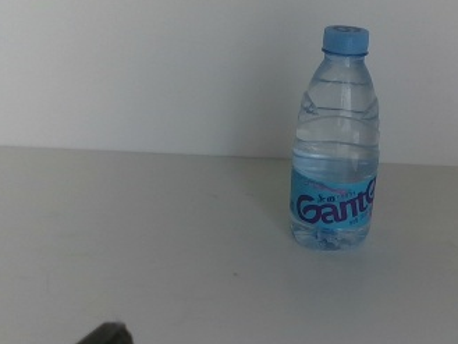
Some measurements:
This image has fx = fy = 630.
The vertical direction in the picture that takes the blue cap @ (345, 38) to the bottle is down.
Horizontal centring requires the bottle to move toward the left.
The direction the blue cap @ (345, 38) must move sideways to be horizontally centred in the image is left.
